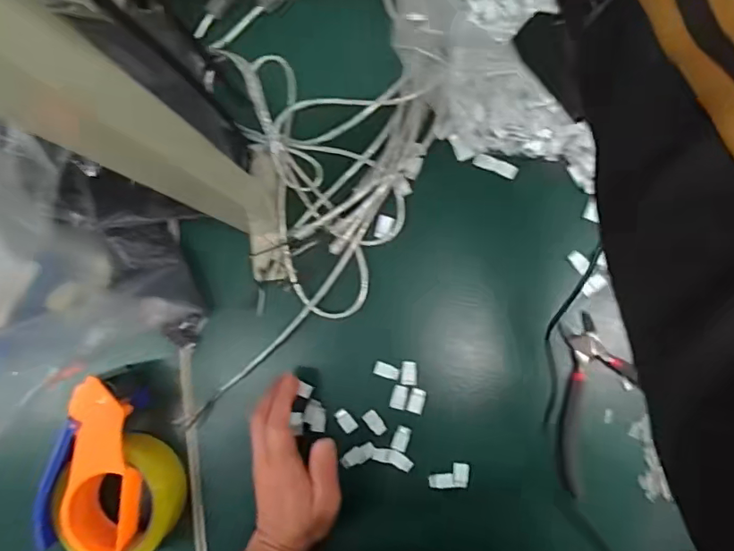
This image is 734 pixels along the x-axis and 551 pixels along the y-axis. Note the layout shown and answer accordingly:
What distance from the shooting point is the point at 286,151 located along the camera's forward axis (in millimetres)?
485

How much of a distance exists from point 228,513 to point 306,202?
0.30 metres

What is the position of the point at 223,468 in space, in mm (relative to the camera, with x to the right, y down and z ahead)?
(-136, 182, 496)

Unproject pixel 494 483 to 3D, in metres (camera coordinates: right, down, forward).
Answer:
(0.117, 0.190, 0.480)

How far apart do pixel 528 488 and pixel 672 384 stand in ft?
0.95

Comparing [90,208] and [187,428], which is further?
[187,428]

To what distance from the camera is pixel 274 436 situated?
42.1 cm

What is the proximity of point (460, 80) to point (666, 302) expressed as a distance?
296mm

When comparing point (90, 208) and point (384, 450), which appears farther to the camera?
point (384, 450)

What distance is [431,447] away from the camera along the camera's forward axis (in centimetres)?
47.3

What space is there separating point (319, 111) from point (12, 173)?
0.25 m

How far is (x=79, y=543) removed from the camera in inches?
17.49

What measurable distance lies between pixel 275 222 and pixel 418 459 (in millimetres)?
250

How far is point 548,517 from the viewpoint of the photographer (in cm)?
47.4

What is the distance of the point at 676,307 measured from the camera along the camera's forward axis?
0.752 ft

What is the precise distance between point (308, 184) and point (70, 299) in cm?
23.2

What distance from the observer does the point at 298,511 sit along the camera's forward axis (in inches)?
16.23

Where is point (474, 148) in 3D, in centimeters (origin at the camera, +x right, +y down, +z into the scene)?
(9.7, -11.4, 47.3)

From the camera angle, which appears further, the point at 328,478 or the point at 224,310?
the point at 224,310

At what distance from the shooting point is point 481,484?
47.8 centimetres

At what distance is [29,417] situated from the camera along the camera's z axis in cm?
47.1
